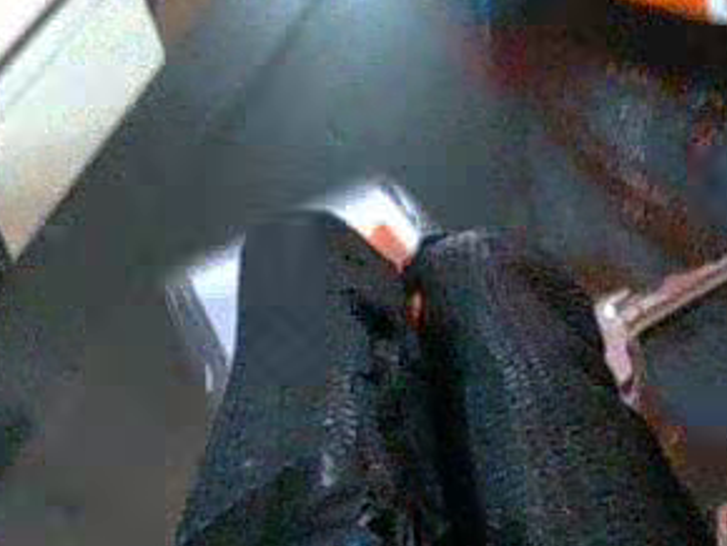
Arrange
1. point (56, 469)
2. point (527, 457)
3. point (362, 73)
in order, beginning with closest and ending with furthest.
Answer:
point (527, 457) → point (56, 469) → point (362, 73)

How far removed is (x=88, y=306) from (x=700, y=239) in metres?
0.146

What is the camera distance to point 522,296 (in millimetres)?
81

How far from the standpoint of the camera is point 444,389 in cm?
7.5

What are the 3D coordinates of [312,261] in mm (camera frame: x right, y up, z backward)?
(-4, 1, -83)

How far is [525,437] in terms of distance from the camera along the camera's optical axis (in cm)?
6.7

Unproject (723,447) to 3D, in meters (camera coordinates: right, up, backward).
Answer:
(0.071, -0.034, -0.207)

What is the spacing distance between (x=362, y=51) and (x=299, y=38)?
0.067ft

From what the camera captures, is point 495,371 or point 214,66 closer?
point 495,371

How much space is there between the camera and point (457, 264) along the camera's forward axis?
8.6 centimetres

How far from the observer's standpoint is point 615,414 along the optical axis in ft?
0.230

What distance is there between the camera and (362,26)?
0.952 feet

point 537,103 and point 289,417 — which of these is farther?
point 537,103

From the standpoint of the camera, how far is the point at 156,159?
0.897 ft

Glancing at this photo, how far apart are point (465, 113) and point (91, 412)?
12.0 cm

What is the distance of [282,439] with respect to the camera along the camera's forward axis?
0.218 ft

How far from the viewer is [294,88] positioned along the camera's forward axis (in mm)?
280

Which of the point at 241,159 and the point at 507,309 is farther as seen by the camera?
the point at 241,159

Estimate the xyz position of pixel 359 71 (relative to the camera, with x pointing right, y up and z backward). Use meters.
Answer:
(-0.001, 0.057, -0.280)

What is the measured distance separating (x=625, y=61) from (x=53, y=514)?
0.181 metres

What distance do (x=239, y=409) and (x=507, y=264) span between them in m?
0.027

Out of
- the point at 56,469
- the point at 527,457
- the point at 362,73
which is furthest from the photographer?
the point at 362,73
